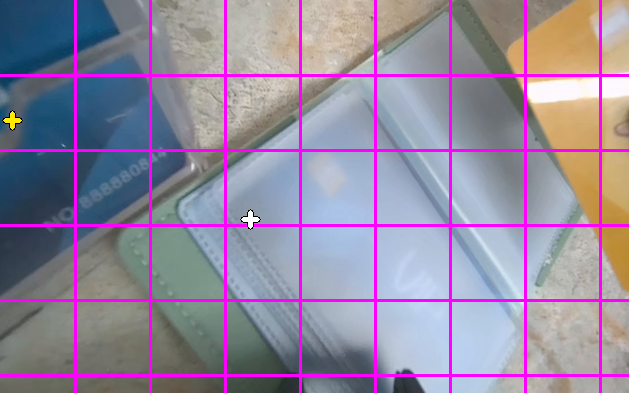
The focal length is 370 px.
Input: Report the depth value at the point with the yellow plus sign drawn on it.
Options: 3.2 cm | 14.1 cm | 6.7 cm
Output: 6.7 cm
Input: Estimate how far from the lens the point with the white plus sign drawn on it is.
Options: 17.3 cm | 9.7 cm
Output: 9.7 cm
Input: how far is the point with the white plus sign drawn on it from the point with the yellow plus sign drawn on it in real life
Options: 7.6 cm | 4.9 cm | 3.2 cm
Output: 4.9 cm
